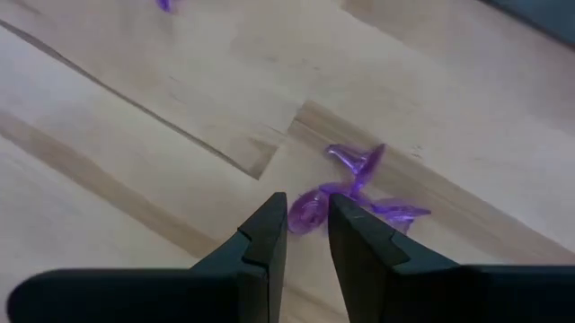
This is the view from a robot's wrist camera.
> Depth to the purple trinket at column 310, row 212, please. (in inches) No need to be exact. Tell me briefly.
Close to 5 inches.
